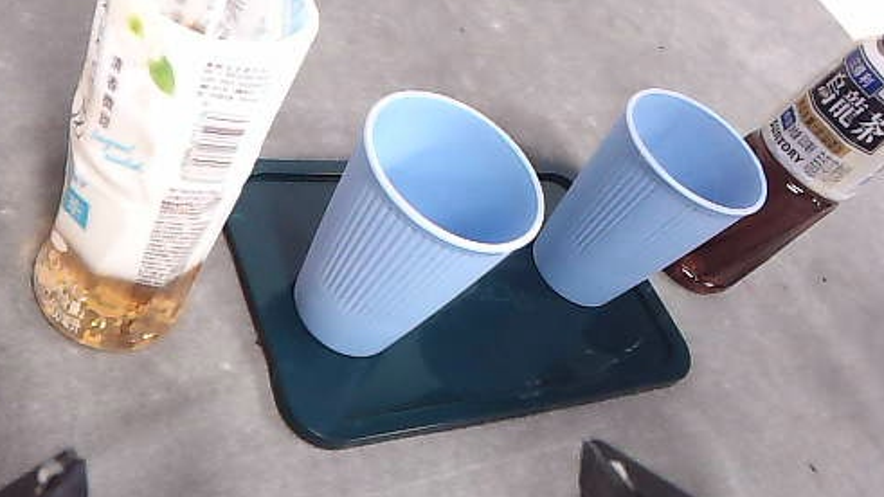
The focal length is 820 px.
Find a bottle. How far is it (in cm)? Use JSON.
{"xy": [204, 29], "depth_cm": 23.3}
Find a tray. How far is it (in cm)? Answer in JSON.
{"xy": [508, 352], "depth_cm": 45.2}
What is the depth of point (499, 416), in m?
0.419
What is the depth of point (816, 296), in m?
0.616
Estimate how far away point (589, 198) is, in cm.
45.6
